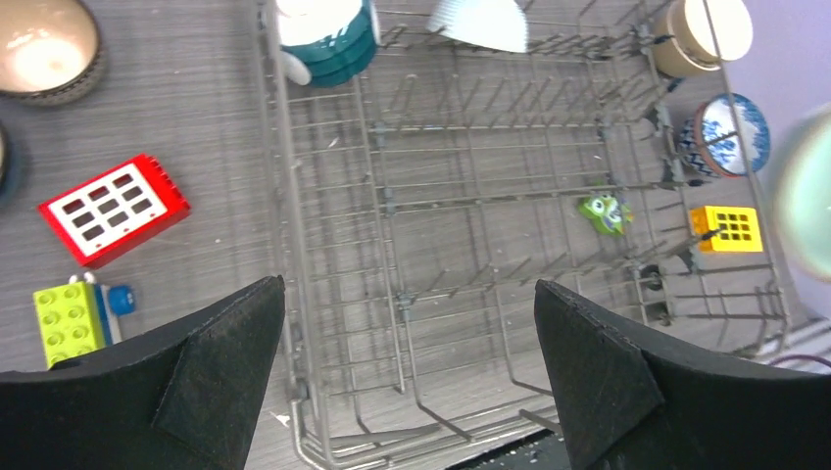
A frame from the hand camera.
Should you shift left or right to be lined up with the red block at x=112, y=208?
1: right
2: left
2
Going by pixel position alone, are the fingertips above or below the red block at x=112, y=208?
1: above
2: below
2
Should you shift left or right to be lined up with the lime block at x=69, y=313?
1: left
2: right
1
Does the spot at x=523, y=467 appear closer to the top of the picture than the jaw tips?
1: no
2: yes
1
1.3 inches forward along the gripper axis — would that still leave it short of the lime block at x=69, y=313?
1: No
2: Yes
2
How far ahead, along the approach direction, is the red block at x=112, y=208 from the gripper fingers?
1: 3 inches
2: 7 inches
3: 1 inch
2
